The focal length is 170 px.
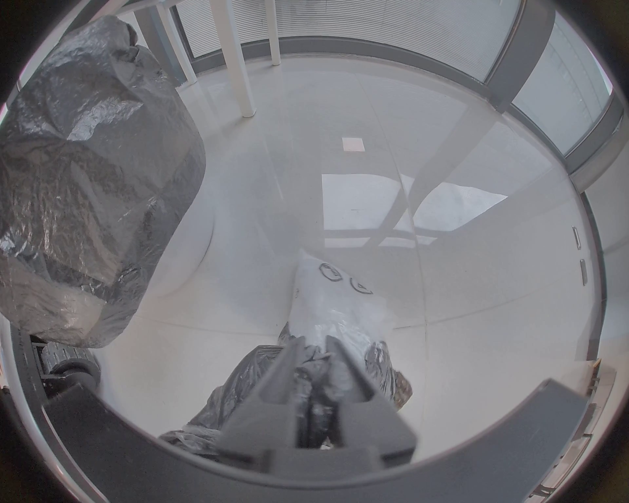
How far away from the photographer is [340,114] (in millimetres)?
285

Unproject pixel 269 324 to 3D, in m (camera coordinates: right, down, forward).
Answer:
(-0.051, 0.084, 0.184)

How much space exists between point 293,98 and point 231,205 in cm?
30.4

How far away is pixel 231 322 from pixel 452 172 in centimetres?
43.5

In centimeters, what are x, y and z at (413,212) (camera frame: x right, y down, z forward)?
(14.4, -5.8, 22.2)

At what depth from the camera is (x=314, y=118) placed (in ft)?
0.920

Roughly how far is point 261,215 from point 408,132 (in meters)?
0.332

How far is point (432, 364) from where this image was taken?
16.5cm

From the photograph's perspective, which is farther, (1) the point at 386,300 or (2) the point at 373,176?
(2) the point at 373,176

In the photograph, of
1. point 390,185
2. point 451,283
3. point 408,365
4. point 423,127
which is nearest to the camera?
point 408,365

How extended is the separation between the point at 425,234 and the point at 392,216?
53mm

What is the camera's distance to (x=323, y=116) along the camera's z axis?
283mm

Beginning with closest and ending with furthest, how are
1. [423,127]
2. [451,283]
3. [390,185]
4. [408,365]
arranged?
1. [408,365]
2. [451,283]
3. [390,185]
4. [423,127]

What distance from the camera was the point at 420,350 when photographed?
0.171 meters

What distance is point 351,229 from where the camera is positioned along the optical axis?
8.45 inches

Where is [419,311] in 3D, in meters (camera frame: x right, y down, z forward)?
(0.132, 0.075, 0.185)

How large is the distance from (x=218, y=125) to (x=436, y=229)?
46.6 cm

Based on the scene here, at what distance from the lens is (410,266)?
0.201 meters

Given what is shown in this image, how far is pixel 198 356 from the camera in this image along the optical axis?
6.65 inches

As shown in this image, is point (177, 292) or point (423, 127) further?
point (423, 127)

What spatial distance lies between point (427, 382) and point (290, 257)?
0.790 ft

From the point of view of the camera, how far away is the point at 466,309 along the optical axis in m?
0.181

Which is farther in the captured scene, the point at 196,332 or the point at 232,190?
the point at 232,190
